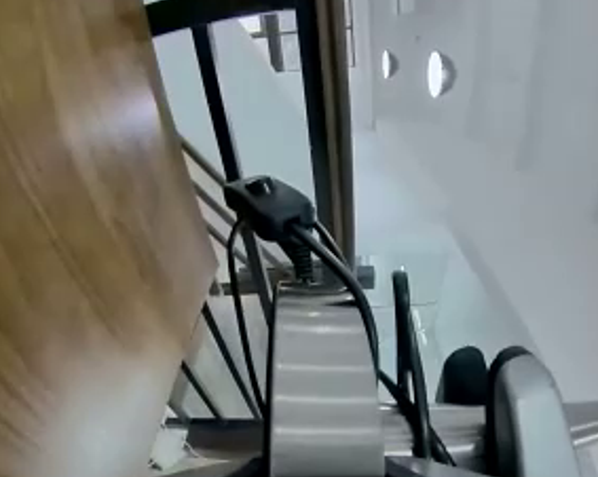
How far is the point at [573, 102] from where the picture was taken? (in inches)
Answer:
Around 105.0 inches
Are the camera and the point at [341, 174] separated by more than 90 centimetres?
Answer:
No
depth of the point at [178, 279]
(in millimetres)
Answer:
Around 493 millimetres
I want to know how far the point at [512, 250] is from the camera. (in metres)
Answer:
Around 2.466 metres
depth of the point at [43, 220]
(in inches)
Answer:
Around 9.7 inches
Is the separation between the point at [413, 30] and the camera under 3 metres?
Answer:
No
